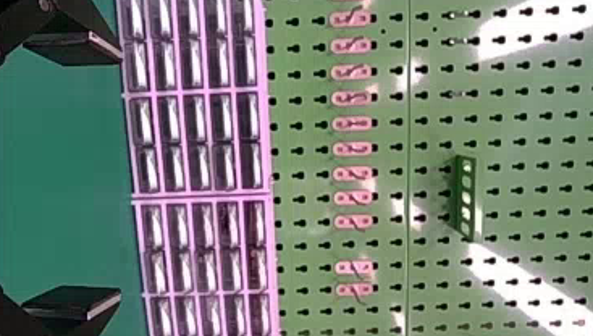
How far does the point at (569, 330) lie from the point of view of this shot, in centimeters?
77.0 centimeters or so.
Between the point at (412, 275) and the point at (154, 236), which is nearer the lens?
Closer: the point at (154, 236)
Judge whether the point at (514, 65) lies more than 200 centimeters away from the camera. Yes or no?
no
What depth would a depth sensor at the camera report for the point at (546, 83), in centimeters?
70.6 centimeters, roughly.
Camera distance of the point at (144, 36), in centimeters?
Roughly 52.3 centimeters from the viewpoint.
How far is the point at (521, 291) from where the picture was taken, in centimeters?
Looks like 75.6 centimeters.
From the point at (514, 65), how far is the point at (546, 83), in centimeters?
Straight line: 7.5 centimeters.
